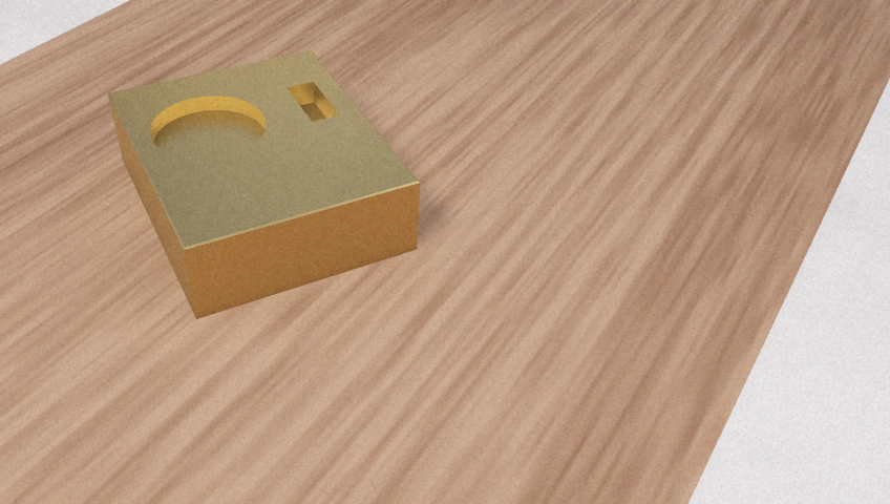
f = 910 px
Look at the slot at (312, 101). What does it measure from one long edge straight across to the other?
Roughly 1.0 cm
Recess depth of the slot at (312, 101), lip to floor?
Roughly 0.8 cm
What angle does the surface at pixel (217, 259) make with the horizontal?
Roughly 90°
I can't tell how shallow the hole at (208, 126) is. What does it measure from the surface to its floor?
Roughly 0.5 cm
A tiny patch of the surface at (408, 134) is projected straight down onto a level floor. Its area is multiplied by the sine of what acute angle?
Roughly 90°
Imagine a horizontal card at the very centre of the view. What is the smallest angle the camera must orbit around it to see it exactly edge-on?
Roughly 42°
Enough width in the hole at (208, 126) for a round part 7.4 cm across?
No
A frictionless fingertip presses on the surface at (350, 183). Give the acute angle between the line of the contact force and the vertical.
Roughly 0°
